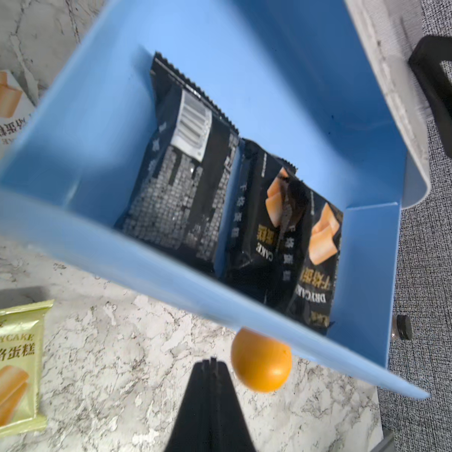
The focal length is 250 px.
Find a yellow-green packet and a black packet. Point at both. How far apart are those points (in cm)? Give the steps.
Yellow-green packet: at (2, 336), depth ≈ 16.6 cm
Black packet: at (173, 215), depth ≈ 9.0 cm
Offset in the image plane ≈ 14.1 cm
Depth offset = 16.6 - 9.0 = 7.6 cm
Straight-line distance = √(offset in the image plane² + depth offset²) = √(14.1² + 7.6²) = 16.0 cm
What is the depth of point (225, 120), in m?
0.107
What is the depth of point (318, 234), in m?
0.128
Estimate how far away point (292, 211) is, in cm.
12.6
